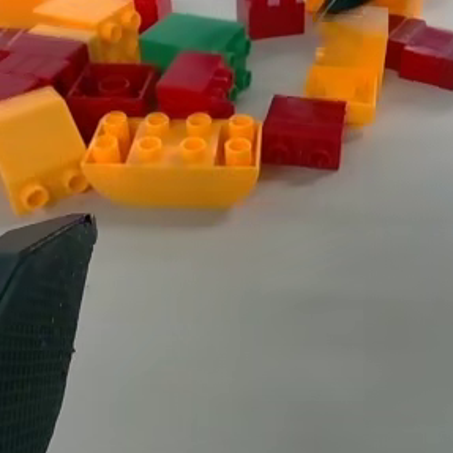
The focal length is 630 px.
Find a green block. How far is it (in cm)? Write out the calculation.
Location: (179, 33)
Edge pixels: (153, 26), (245, 64)
Span in pixels = sqrt((245 - 153)**2 + (64 - 26)**2) = 100 px
Real span ~ 4.7 cm
Depth = focal length * real span / span in pixels = 630 * 4.7 / 100 = 29.6 cm
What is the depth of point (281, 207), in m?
0.231
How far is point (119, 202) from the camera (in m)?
0.228
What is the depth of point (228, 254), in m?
0.211
